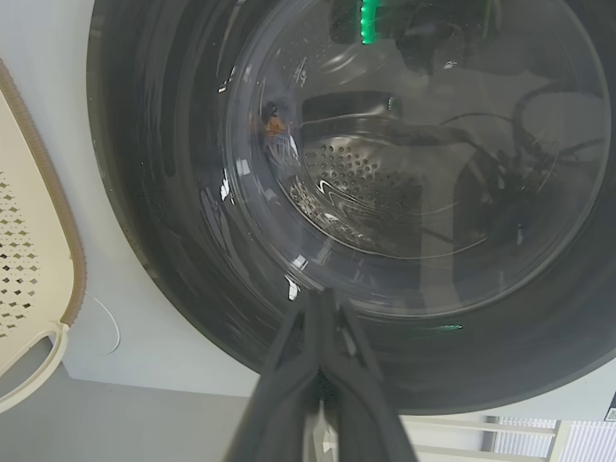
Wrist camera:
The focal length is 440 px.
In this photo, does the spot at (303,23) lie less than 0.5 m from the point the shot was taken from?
Yes.
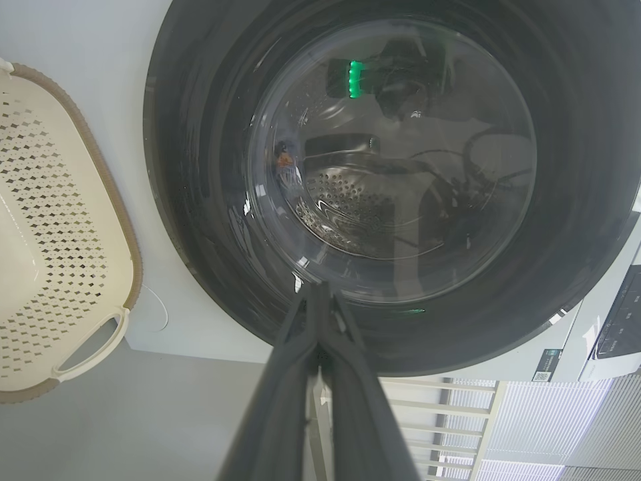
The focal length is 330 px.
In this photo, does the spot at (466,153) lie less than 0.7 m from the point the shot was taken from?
Yes.
